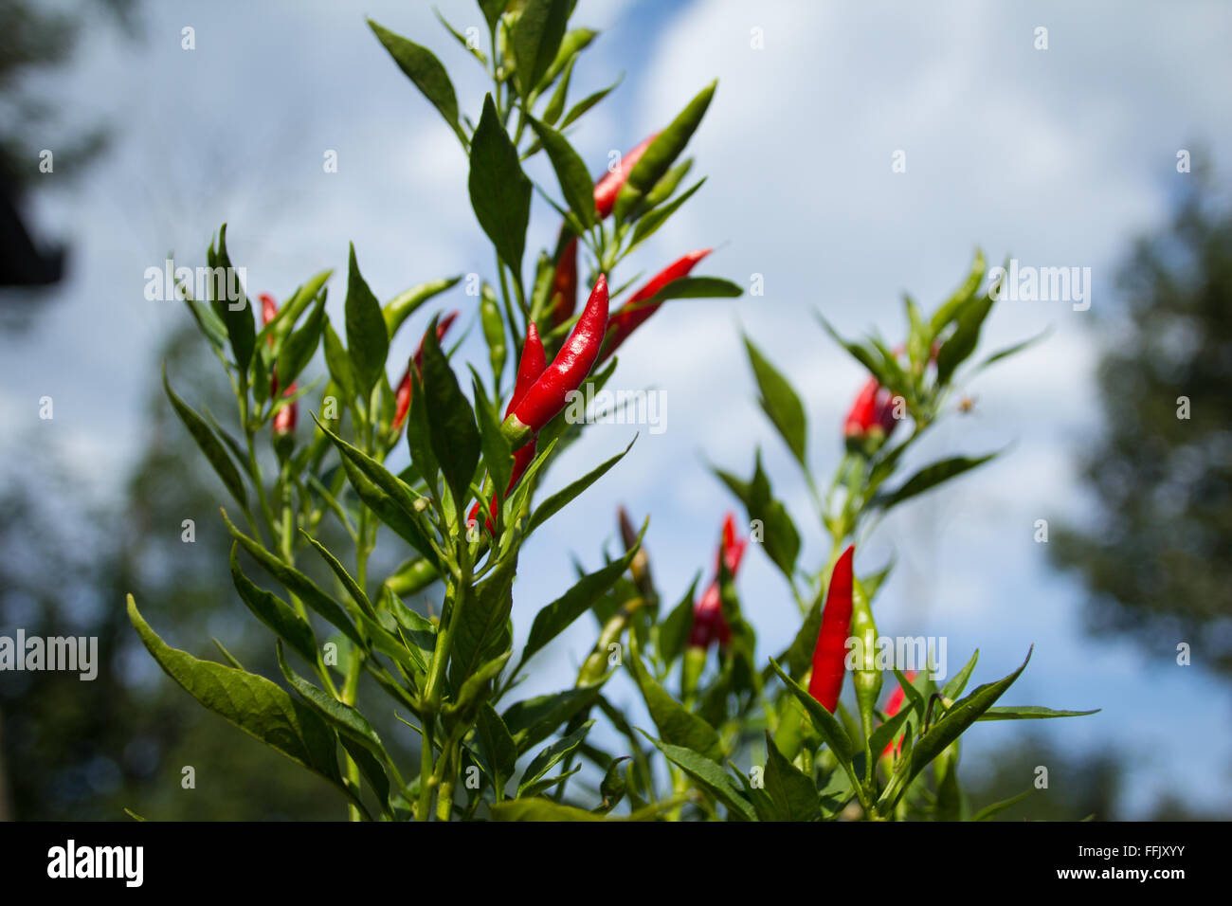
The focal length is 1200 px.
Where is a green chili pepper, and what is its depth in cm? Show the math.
Position in the image: (866, 659)
Endpoints: (857, 579), (871, 765)
Size in the image = √((871 - 857)² + (765 - 579)²) = 187 px
Actual size ≈ 5.0 cm
Depth = focal length × actual size / size in the image = 1200 × 5.0 / 187 = 32.1 cm
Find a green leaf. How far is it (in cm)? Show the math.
Position in the image: (246, 704)
Endpoints: (128, 618), (340, 775)
Size in the image = √((340 - 128)² + (775 - 618)²) = 264 px
Actual size ≈ 6.2 cm
Depth = focal length × actual size / size in the image = 1200 × 6.2 / 264 = 28.2 cm
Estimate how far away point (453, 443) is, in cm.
27.1
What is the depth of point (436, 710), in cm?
28.4
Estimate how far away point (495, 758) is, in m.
0.298
